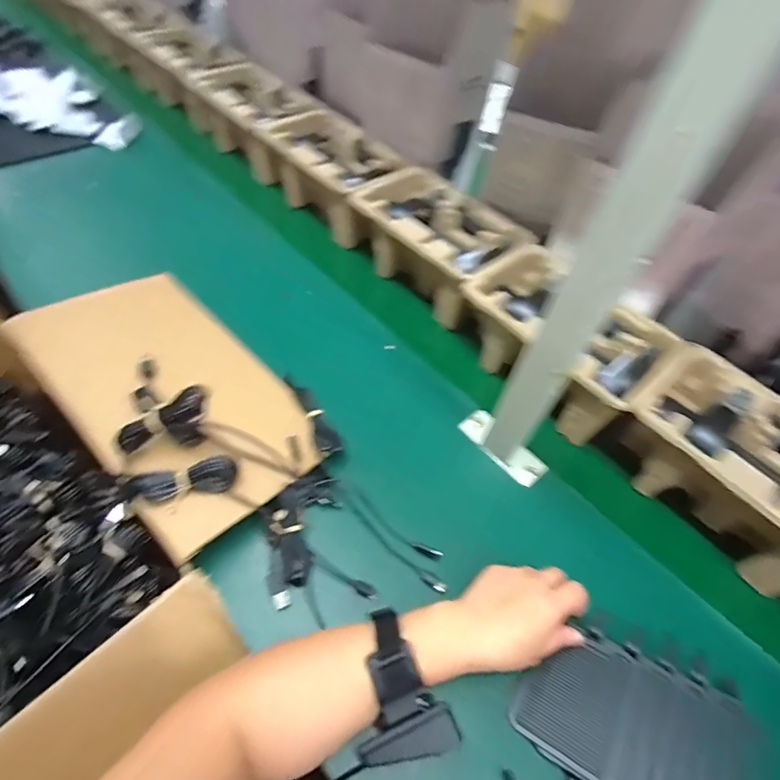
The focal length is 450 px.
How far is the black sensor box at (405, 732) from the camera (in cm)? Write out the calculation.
Endpoints: (356, 753), (456, 721)
True size: about 7.7 cm
Size in pixels = sqrt((456 - 356)^2 + (753 - 721)^2) = 105 px
Distance = focal length * true size / size in pixels = 450 * 7.7 / 105 = 33.0 cm
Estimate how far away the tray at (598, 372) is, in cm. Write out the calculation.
Endpoints: (483, 269), (638, 401)
True size: about 25.2 cm
Size in pixels = sqrt((638 - 483)^2 + (401 - 269)^2) = 204 px
Distance = focal length * true size / size in pixels = 450 * 25.2 / 204 = 55.6 cm
